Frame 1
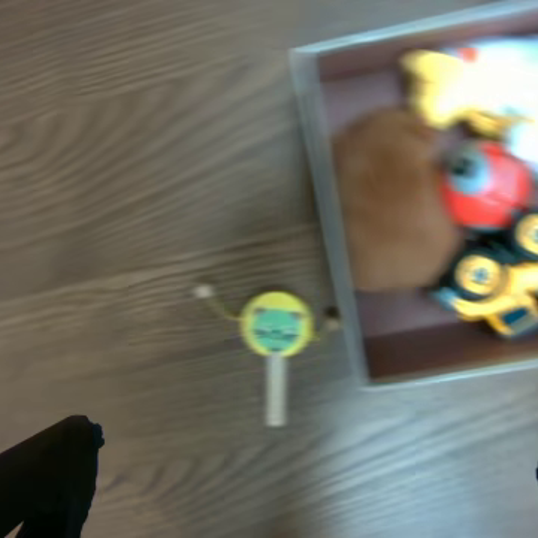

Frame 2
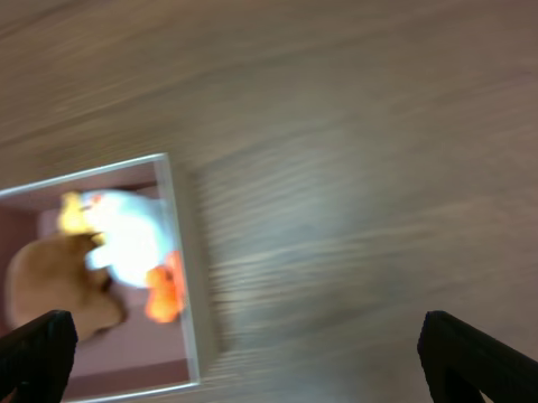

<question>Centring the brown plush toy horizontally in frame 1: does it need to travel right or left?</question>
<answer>left</answer>
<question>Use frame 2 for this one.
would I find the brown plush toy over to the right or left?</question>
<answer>left</answer>
